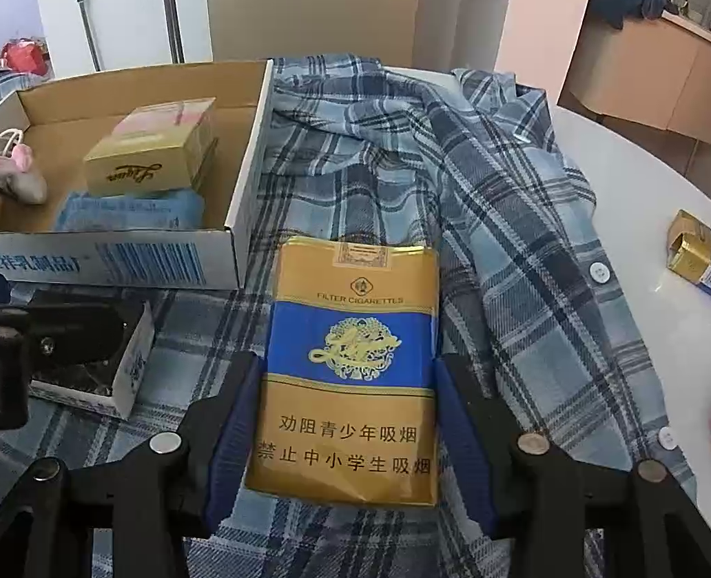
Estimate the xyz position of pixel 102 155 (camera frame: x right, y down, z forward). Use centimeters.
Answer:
(-12.1, -6.2, 17.0)

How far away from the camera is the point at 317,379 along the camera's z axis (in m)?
0.12

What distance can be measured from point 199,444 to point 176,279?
0.402 ft

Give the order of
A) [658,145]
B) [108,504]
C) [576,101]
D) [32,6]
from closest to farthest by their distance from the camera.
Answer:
[108,504] → [576,101] → [658,145] → [32,6]

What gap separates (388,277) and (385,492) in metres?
0.07

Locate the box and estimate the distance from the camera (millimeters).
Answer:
(70, 262), 169 millimeters

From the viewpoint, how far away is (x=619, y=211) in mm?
263

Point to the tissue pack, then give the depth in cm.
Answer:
(118, 373), 14.0 cm

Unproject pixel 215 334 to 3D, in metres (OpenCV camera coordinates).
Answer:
(-0.061, 0.021, 0.179)

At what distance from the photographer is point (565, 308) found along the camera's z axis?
0.16m

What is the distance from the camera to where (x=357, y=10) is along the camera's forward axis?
0.84 metres

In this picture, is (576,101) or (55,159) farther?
(576,101)

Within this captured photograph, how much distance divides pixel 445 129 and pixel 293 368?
165 mm

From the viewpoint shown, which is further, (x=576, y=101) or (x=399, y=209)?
(x=576, y=101)

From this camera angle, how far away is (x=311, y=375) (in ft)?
0.39

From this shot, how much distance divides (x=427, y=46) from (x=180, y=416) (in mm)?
1601

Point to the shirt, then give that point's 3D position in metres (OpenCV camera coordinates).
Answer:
[518, 221], at (0.075, -0.030, 0.182)

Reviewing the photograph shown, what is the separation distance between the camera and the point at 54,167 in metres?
0.24

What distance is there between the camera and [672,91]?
1002mm

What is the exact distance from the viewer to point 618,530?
0.06m
